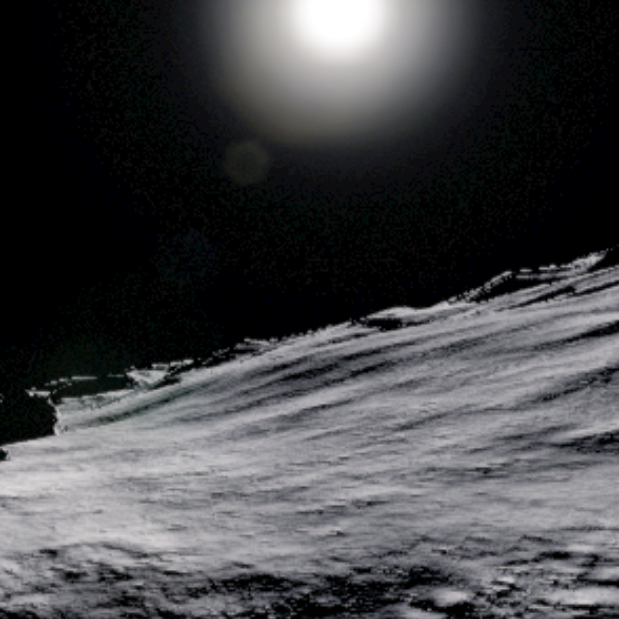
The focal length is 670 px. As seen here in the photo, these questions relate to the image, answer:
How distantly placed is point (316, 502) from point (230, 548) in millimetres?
5783

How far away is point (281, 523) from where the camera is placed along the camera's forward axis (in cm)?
3141

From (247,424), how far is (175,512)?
1426 inches

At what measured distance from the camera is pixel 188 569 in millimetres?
27427

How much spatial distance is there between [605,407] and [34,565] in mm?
30531

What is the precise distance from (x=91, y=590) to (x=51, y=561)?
4346 millimetres

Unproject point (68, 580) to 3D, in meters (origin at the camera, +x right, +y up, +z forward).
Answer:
(-9.70, -10.53, 27.38)

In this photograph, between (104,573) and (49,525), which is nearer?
(104,573)

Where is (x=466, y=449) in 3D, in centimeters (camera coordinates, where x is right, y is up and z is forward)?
(773, -701, 3800)

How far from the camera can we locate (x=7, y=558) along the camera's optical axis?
29894mm

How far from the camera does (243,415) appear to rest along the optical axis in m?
80.5

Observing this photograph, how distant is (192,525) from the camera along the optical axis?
108 ft

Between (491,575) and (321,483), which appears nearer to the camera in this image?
(491,575)

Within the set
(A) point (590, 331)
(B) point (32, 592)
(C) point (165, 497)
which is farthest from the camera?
(A) point (590, 331)

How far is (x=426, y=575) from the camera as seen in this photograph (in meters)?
23.4

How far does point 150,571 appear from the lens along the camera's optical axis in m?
27.5

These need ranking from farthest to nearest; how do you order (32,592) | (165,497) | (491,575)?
1. (165,497)
2. (32,592)
3. (491,575)

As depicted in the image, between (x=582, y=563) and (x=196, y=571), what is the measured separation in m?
13.4

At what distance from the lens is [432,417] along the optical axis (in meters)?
49.4

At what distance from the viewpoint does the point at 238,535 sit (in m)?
30.5

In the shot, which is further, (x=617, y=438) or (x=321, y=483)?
(x=321, y=483)

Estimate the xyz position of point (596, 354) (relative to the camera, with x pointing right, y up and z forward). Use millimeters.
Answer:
(21838, -3119, 57451)

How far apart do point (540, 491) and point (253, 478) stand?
17.5 metres
